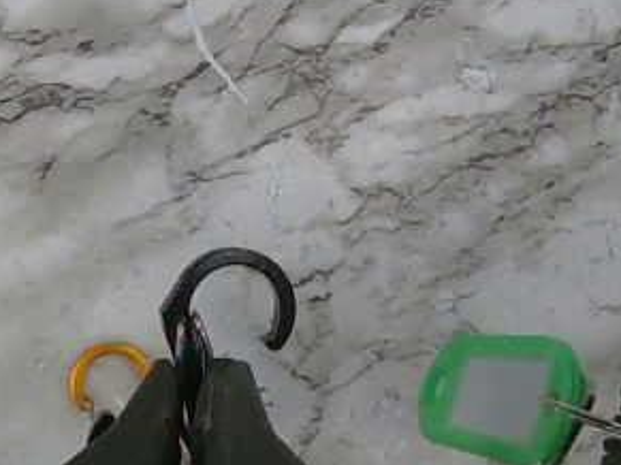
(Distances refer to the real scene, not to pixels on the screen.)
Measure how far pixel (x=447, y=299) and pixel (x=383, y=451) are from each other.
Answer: approx. 48 millimeters
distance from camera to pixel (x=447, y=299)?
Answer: approx. 251 millimeters
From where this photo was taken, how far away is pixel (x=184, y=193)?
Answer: approx. 235 millimeters
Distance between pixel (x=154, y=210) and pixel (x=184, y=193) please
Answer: approx. 10 millimeters
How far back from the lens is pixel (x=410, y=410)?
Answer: approx. 245 millimeters
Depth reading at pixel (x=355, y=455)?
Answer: approx. 239 millimeters
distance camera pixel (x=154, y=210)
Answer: approx. 232 millimeters
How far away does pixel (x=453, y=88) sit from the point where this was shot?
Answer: approx. 258 millimeters
